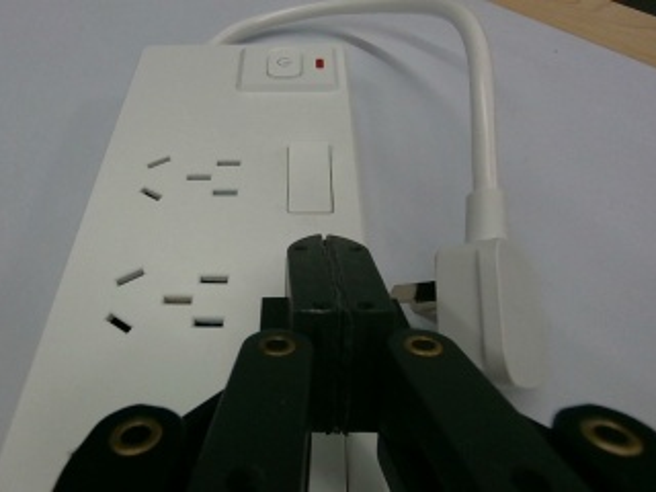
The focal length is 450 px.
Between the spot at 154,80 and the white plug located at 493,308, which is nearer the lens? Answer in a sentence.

Of the spot at 154,80 and the white plug located at 493,308, the one nearer the lens is the white plug located at 493,308.

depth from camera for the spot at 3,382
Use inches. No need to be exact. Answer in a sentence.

The estimated depth of the spot at 3,382 from the camera is 5 in.

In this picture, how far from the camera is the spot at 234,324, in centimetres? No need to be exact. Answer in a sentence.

In this image, the depth of the spot at 234,324 is roughly 11 cm.

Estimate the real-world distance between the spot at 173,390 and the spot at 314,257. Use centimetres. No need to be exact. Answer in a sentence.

The straight-line distance between the spot at 173,390 and the spot at 314,257 is 5 cm.

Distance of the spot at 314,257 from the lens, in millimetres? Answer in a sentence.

Along the camera's viewing axis, the spot at 314,257 is 93 mm out.

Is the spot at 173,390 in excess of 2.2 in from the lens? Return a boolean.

true

